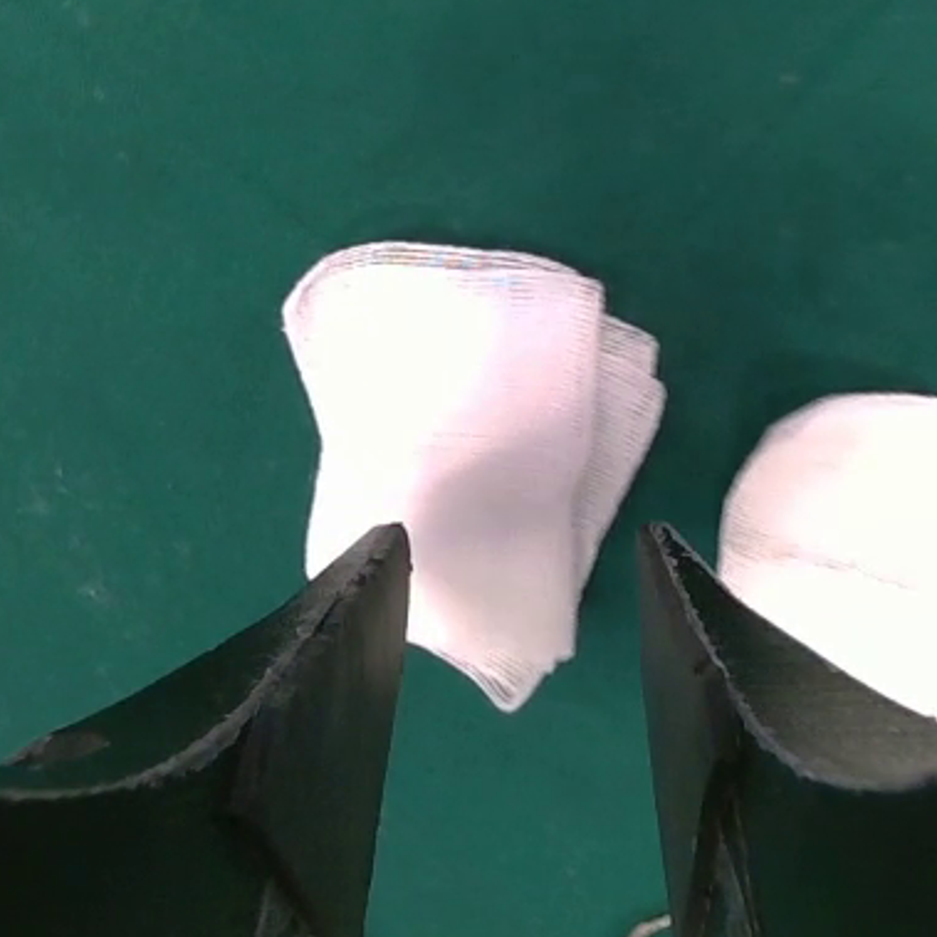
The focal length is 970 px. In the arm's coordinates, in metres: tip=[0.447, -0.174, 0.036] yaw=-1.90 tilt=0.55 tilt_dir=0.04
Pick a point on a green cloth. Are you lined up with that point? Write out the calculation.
Green cloth: pixel (920, 85)
Going straight down, the gripper lands at: (532, 522)
Error right in the picture ≈ 0.052 m
Error up in the picture ≈ 0.067 m
Picture right, in the arm's axes = (cos(yaw), sin(yaw)) = (cos(-1.90), sin(-1.90)) = (-0.323, -0.946)
Picture up, in the arm's axes = (-sin(yaw), cos(yaw)) = (0.946, -0.323)
Move = error right · picture right + error up · picture up = 0.052 · (-0.323, -0.946) + 0.067 · (0.946, -0.323) = (0.047, -0.071) m
New position = tip + move = (0.447, -0.174) + (0.047, -0.071) = (0.494, -0.245) m
Length of the move = √(0.047² + (-0.071)²) = 0.085 m
Lined up (within 0.02 m)? 0.085 ≥ 0.02, so no
